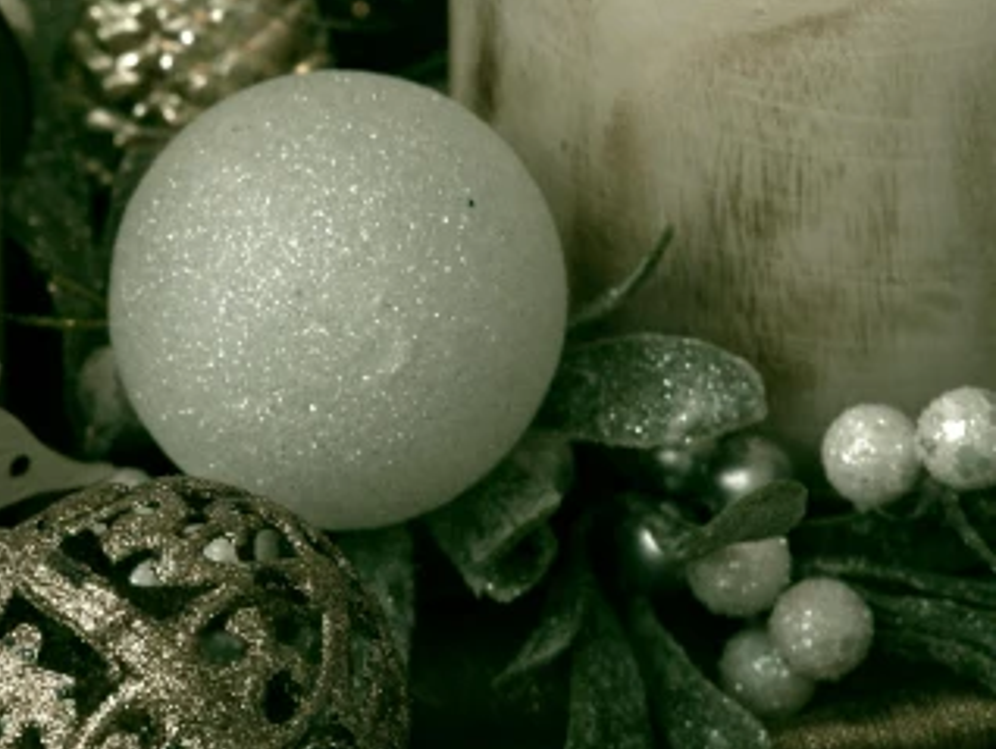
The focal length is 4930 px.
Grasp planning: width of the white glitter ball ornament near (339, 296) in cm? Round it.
Close to 7 centimetres.

